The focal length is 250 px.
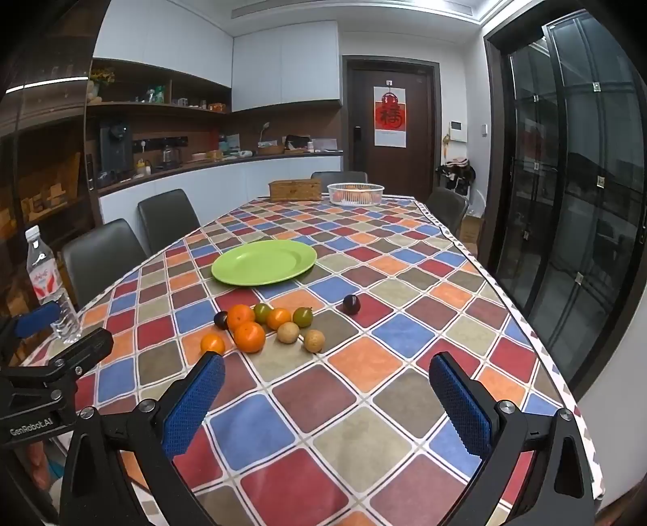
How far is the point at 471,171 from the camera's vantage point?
1.84 meters

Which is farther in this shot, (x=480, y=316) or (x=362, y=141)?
(x=362, y=141)

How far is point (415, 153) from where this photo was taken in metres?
2.25

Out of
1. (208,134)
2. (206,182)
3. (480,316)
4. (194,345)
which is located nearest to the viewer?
(194,345)

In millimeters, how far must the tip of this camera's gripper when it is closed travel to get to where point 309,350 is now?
167

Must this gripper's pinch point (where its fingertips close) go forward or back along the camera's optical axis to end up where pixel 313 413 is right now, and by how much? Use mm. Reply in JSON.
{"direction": "forward", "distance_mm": 90}

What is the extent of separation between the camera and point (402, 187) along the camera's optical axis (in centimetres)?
243.4

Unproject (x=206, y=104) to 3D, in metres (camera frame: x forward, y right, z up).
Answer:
(1.758, -1.164, 1.678)

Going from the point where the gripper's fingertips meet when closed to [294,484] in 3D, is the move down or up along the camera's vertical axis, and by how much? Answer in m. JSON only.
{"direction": "down", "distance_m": 0.131}

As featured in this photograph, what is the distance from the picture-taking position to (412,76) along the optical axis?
183.9 centimetres

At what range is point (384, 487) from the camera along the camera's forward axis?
0.480 ft

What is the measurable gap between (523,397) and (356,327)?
0.24 metres

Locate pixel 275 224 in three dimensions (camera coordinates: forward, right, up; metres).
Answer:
(0.798, -0.170, 0.179)

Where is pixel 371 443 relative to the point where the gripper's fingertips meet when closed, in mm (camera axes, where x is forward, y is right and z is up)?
(58, 38, -111)

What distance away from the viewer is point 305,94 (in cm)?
171.0

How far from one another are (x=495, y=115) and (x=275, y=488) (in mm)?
2272

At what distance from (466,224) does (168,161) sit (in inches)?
98.93

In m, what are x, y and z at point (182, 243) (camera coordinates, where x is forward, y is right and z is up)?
(0.685, -0.456, 0.111)

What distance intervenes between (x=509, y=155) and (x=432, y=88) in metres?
1.11

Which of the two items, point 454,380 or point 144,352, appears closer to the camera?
point 454,380

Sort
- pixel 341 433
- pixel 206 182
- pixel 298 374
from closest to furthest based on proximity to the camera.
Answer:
pixel 341 433
pixel 298 374
pixel 206 182

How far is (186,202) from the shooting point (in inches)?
48.45

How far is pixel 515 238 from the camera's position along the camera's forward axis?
4.845 feet

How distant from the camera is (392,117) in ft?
6.90

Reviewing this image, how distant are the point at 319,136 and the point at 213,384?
2.47 m

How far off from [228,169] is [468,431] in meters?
2.14
